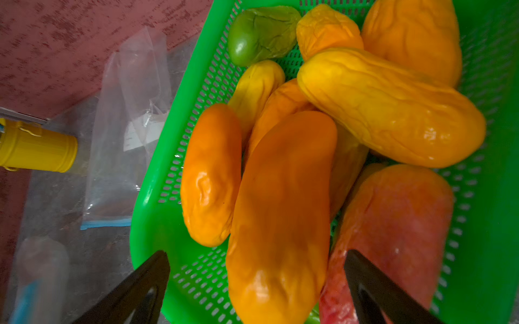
Stitching this image onto the right end of a panorama, would the green basket at pixel (146, 210) sit nearer the stitch line than the far edge?
yes
A graduated filter darkens the photo progressively toward its top edge. Which of the long orange mango or the green fruit at pixel (261, 33) gets darkened more?
the green fruit
After a quarter turn clockwise of the image, which of the green fruit at pixel (261, 33) or the long orange mango lies closer to the left edge?
the long orange mango
